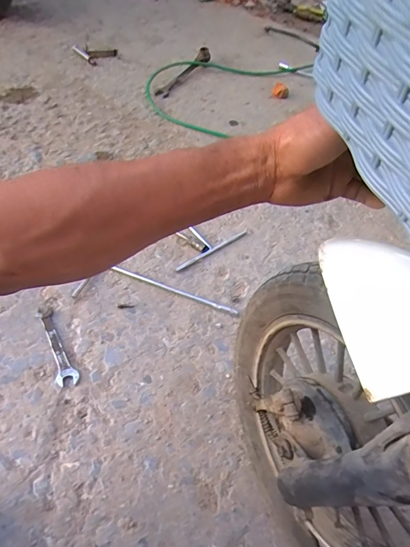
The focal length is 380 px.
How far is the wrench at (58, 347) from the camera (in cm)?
64.6
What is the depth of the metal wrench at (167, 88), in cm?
116.8
